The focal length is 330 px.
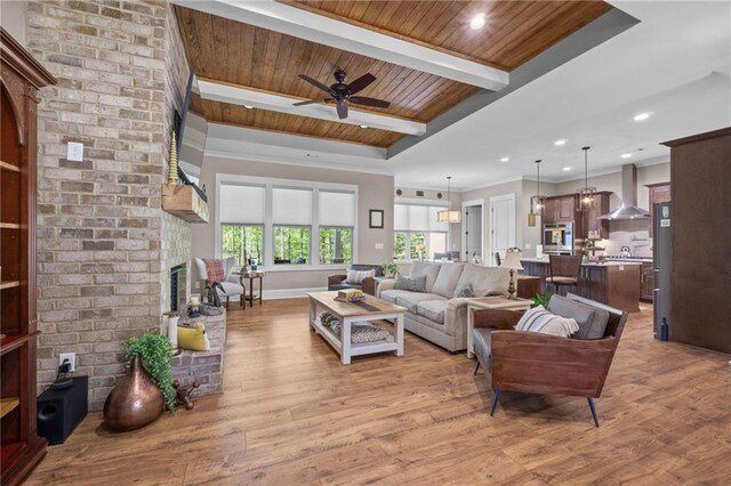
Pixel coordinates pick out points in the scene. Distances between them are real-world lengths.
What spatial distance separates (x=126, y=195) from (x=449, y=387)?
2824 millimetres

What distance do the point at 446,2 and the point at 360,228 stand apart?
16.8 ft

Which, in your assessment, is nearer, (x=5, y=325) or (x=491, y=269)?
(x=5, y=325)

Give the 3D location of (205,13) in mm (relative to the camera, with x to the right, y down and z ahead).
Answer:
(-1347, -1932, 2768)

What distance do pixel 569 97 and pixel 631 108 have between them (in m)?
1.14

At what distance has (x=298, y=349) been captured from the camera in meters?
3.62

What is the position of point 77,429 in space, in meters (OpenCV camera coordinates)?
(-1.79, 1.16, 2.05)

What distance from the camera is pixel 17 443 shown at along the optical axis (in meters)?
1.69

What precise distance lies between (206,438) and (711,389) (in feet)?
12.5

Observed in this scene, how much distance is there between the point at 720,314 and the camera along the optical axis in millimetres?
3525

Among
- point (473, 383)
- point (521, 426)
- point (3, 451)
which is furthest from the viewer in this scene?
point (473, 383)

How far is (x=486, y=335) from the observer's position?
8.75 ft

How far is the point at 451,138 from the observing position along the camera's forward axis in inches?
209

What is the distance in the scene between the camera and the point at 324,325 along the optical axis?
3943 millimetres

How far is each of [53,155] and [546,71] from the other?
160 inches

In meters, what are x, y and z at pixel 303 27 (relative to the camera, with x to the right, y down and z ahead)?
(-0.52, -1.79, 2.74)

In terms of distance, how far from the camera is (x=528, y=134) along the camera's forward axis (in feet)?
16.5

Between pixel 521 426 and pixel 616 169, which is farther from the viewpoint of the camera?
pixel 616 169

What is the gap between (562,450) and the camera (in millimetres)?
1898

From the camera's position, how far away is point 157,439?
1.97 meters

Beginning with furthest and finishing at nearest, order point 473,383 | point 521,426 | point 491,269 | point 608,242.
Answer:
point 608,242
point 491,269
point 473,383
point 521,426

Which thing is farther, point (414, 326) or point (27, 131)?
point (414, 326)

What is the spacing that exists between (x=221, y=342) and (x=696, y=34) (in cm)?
460
